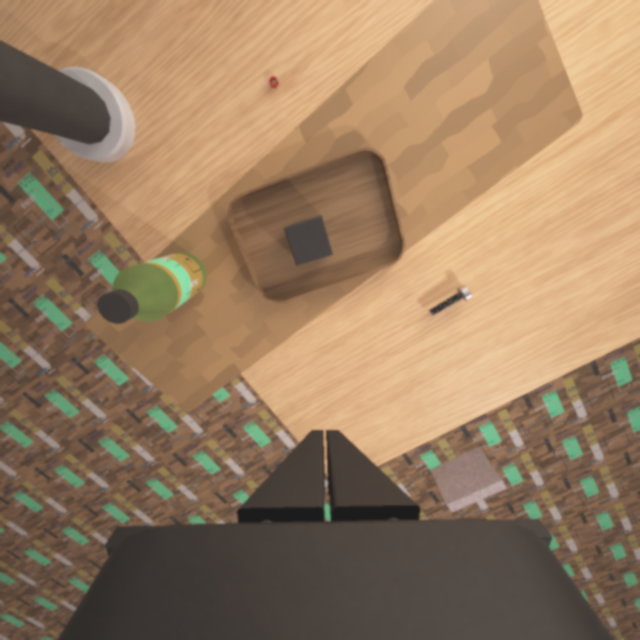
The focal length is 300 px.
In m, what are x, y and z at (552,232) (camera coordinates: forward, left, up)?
(0.406, -0.319, 0.120)

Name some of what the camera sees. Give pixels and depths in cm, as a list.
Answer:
- tray (348, 216): 39.1 cm
- block (309, 240): 35.5 cm
- bottle (152, 288): 29.9 cm
- bolt (452, 300): 42.1 cm

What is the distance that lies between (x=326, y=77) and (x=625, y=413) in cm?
216.6

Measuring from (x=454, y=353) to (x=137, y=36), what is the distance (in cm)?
56.9

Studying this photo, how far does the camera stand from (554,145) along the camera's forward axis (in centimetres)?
36.9

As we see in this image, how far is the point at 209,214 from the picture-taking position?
39.0cm

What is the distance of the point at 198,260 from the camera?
408 millimetres

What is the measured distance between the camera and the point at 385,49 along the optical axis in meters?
0.333

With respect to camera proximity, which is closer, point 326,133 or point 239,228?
point 326,133

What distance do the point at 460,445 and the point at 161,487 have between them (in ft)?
5.567

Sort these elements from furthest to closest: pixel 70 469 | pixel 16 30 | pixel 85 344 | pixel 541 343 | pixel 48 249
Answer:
1. pixel 70 469
2. pixel 85 344
3. pixel 48 249
4. pixel 541 343
5. pixel 16 30

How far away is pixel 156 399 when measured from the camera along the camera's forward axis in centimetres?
149.1

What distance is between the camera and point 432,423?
20.25 inches

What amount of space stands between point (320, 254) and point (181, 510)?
2027 millimetres

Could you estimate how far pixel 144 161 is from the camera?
0.368 metres

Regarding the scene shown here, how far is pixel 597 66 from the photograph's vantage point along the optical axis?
342mm

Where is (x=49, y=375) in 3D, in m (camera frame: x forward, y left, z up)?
(1.434, 1.308, -0.268)
